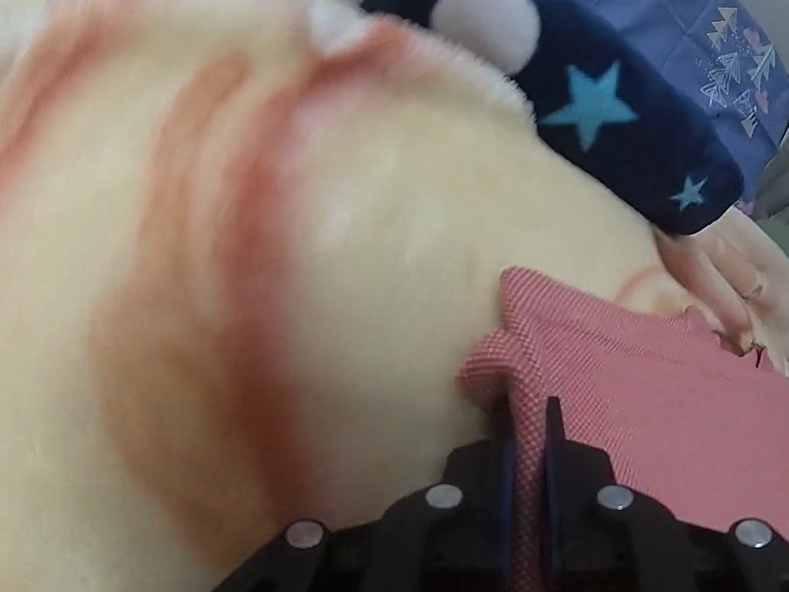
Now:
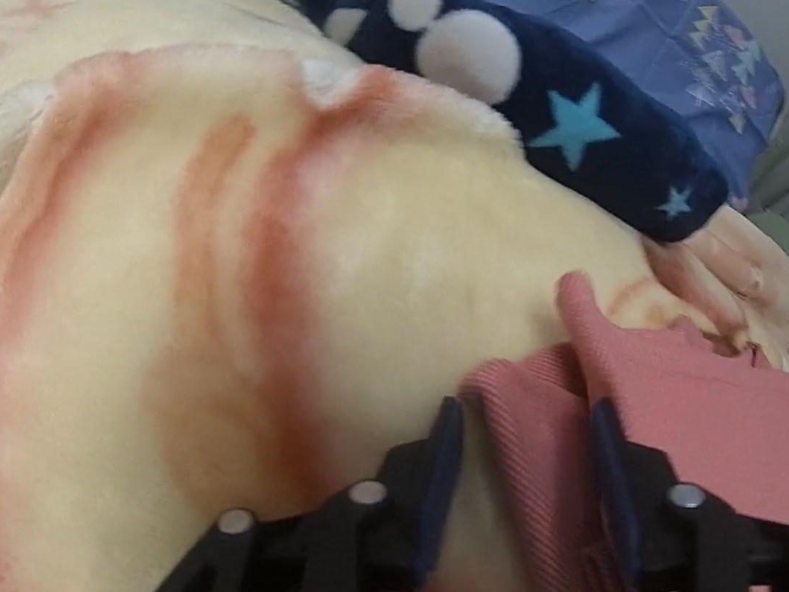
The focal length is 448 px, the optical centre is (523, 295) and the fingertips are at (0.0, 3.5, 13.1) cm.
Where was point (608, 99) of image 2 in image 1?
[627, 80]
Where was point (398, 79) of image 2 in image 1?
[411, 33]
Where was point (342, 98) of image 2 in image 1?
[350, 46]
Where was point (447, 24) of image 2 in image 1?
out of view
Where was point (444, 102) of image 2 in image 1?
[458, 64]
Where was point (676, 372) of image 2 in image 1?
[686, 366]
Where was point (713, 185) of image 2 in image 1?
[727, 178]
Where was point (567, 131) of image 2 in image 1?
[583, 109]
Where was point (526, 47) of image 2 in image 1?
[547, 18]
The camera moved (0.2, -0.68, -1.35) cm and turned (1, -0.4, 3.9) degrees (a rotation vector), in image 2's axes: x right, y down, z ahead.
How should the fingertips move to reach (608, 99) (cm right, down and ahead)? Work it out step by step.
In image 1: (627, 80)
Lens distortion: too large to triangulate
Estimated depth ~ 26.1 cm
Right of the camera ~ 5.4 cm
Down from the camera ~ -12.4 cm
Offset = (right, down, depth) - fingertips = (5.4, -12.4, 26.1) - (0.0, 3.5, 13.1) = (5.4, -15.9, 13.0) cm
Between the fingers? no
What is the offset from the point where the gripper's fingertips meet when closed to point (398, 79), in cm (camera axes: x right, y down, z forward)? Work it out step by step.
In image 1: (411, 33)
Lens distortion: too large to triangulate
Estimated depth ~ 16.2 cm
Right of the camera ~ -5.1 cm
Down from the camera ~ -8.8 cm
Offset = (right, down, depth) - fingertips = (-5.1, -8.8, 16.2) - (0.0, 3.5, 13.1) = (-5.1, -12.3, 3.1) cm
Between the fingers? no
